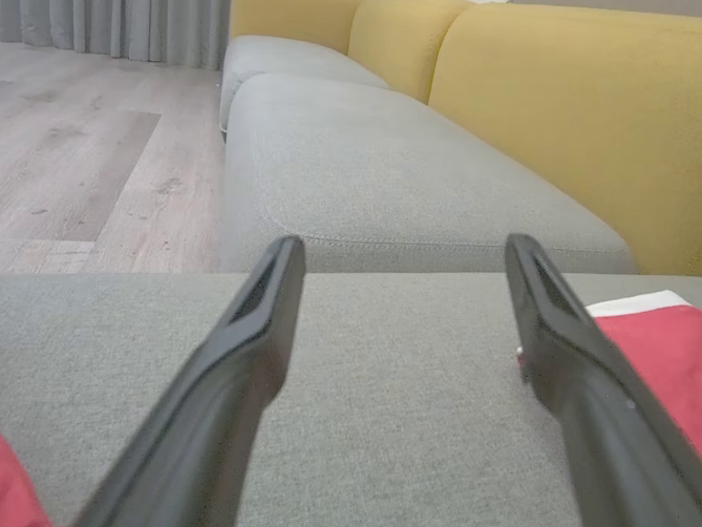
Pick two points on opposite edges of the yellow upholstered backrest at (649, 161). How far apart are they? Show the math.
Physical size ≈ 41.7 cm
Edge pixels: (635, 258), (672, 15)
Apparent size = √((672 − 635)² + (258 − 15)²) = 246 px
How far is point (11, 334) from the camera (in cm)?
28.1
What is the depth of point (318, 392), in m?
0.278
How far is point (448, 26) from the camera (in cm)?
163.4
